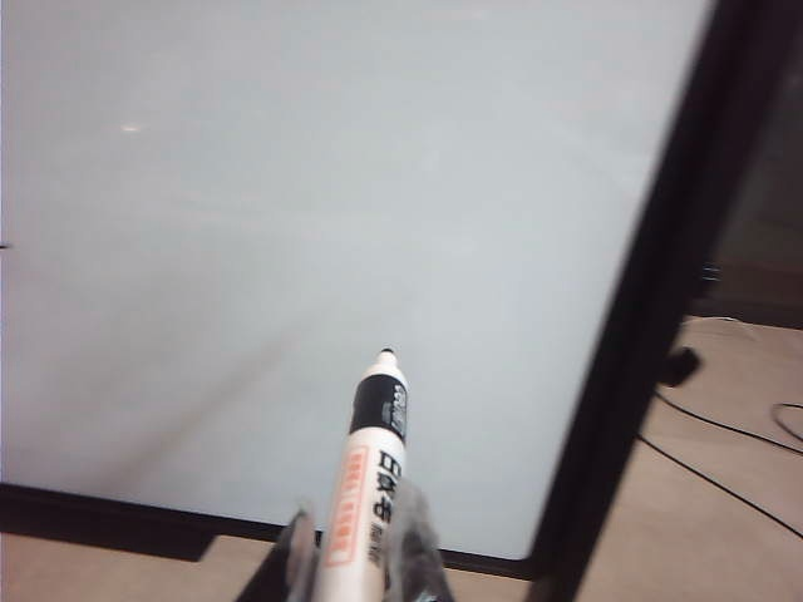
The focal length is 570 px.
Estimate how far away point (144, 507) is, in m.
0.389
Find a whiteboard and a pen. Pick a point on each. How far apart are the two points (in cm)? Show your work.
Whiteboard: pixel (314, 188), depth ≈ 29.5 cm
Pen: pixel (370, 470), depth ≈ 10.1 cm
Difference across the image ≈ 9.7 cm
Depth difference = 29.5 − 10.1 = 19.4 cm
Distance = √(difference across the image² + depth difference²) = √(9.7² + 19.4²) = 21.7 cm
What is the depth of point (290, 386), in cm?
34.5
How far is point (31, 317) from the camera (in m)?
0.340
